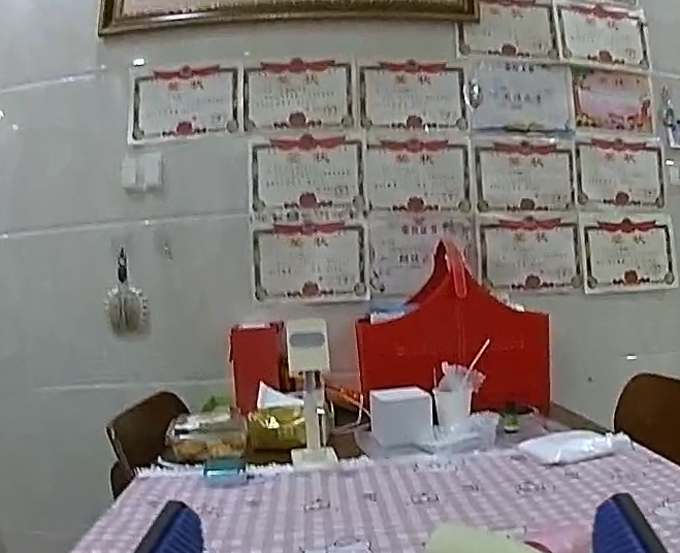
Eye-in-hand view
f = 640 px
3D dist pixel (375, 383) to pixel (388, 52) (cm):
80.6
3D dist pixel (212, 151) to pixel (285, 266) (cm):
33.3
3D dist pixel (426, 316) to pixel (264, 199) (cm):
48.7
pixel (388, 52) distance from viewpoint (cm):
151.1
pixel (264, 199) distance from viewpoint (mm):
1497
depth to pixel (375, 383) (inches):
52.0
